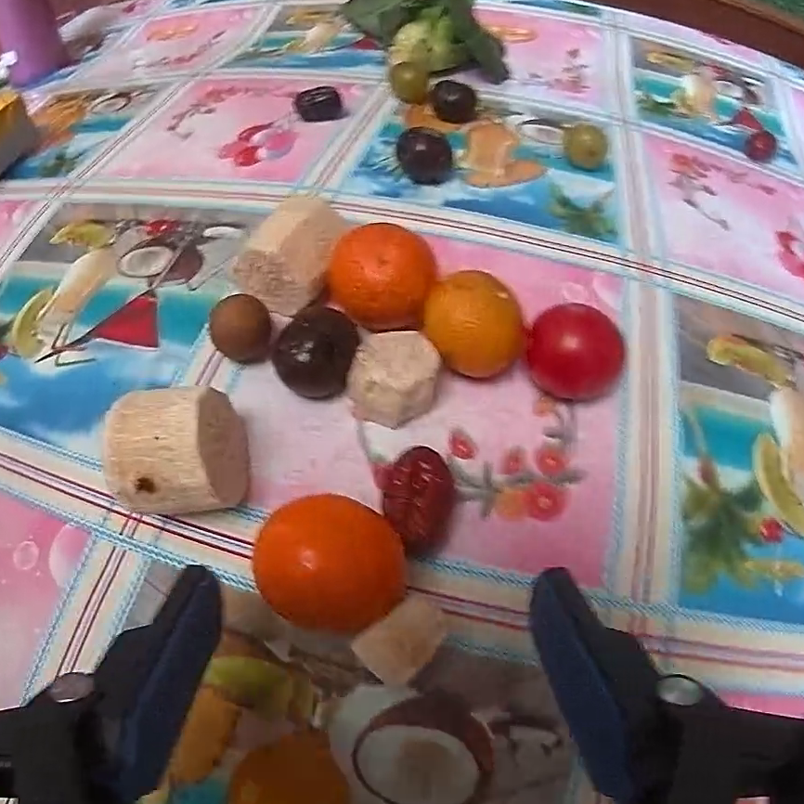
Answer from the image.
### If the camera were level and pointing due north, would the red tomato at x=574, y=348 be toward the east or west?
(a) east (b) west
(a)

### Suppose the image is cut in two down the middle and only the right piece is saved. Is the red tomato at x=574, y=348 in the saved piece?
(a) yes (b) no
(a)

